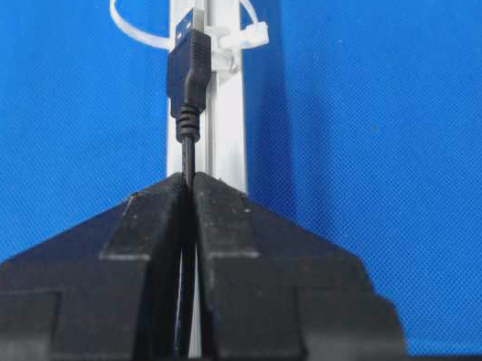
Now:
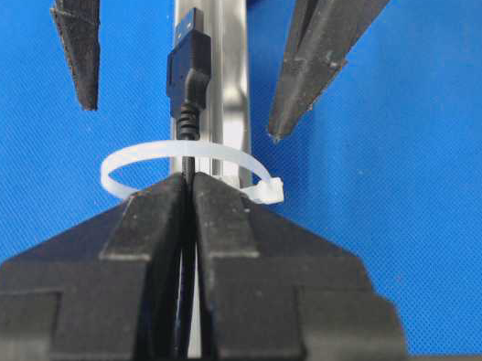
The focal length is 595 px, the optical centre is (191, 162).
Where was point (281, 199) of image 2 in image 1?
[266, 40]
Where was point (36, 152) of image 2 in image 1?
[51, 25]
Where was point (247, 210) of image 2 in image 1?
on the gripper
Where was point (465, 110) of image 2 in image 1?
out of view
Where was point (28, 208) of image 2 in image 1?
[46, 71]
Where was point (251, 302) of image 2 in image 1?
on the gripper
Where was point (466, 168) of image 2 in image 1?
[435, 36]
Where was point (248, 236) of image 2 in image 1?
on the gripper
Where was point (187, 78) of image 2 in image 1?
moved
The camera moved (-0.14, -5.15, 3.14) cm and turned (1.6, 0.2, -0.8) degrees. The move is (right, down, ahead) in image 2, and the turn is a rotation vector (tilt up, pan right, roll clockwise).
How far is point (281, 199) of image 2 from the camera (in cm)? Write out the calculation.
In image 1: (266, 40)
Lens distortion: small
Without the rotation = (266, 40) rotated by (-1.6, -0.2, 0.8) degrees = (265, 58)
Shift in y = 58 - 199 = -141 px
Pixels from centre = 58 - 162 = -104 px
Depth = (focal length × move down - pixels from centre × move ahead) / shift = (595 × (-5.15) - (-104) × 3.14) / (-141) = (-3064.25 - (-326.56)) / (-141) = -2737.69 / (-141) = 19.4 cm
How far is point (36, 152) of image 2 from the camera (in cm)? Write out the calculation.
In image 1: (51, 25)
Lens distortion: small
Without the rotation = (51, 25) rotated by (-1.6, -0.2, 0.8) degrees = (51, 40)
Shift in y = 40 - 152 = -112 px
Pixels from centre = 40 - 162 = -122 px
Depth = (focal length × move down - pixels from centre × move ahead) / shift = (595 × (-5.15) - (-122) × 3.14) / (-112) = (-3064.25 - (-383.08)) / (-112) = -2681.17 / (-112) = 23.9 cm
